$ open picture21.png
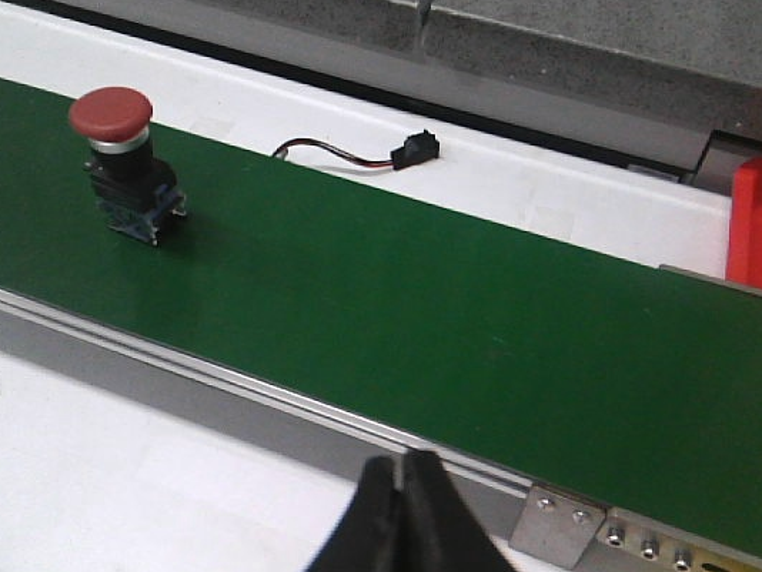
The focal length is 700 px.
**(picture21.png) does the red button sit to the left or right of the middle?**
left

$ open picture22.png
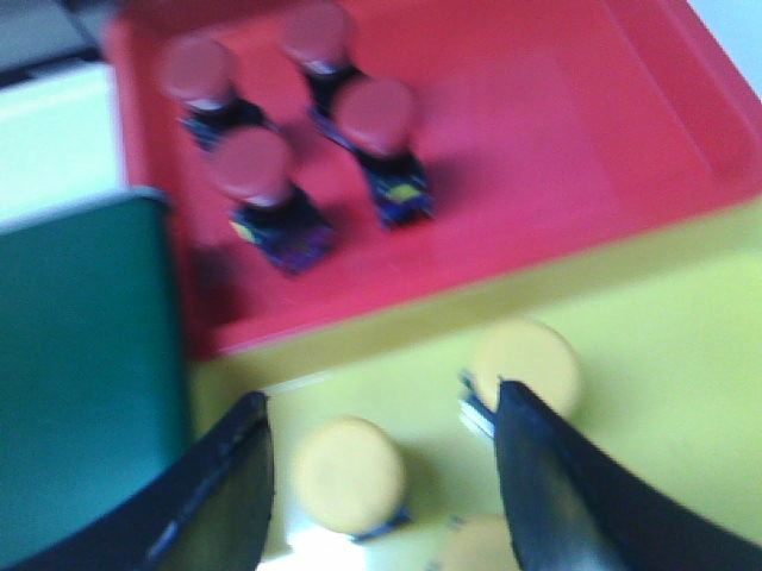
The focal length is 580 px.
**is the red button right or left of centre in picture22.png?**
left

